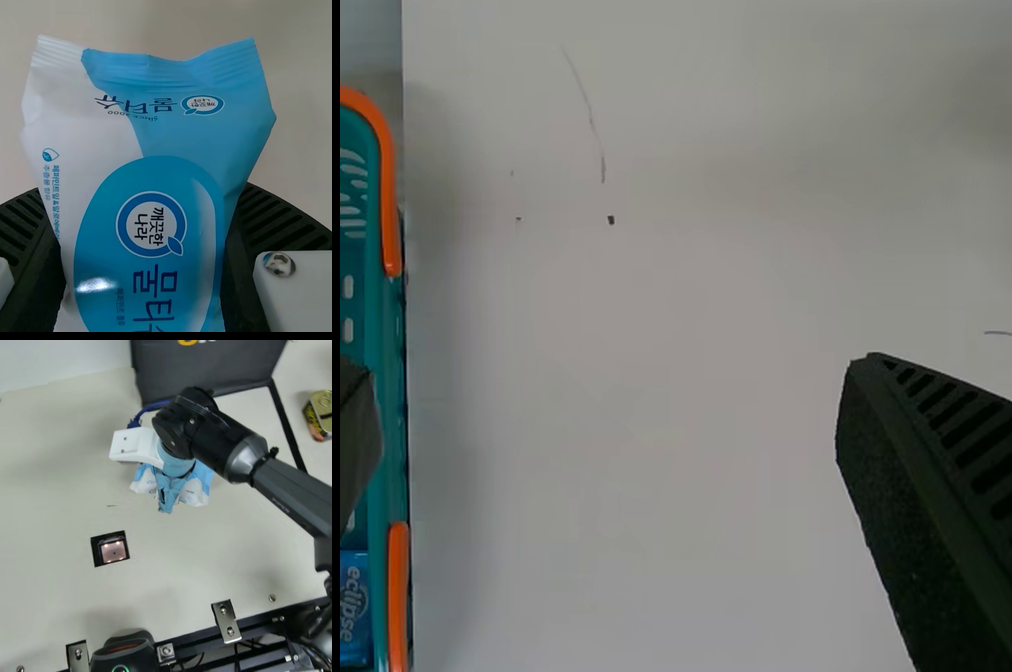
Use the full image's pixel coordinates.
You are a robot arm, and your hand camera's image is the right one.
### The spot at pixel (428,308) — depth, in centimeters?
37.6 cm

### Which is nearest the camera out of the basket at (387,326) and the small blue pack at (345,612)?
the basket

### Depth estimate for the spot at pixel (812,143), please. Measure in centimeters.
42.3 cm

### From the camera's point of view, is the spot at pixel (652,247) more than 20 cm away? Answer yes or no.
yes

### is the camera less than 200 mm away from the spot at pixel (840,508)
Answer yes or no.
no

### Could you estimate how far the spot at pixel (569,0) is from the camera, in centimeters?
43.4 cm

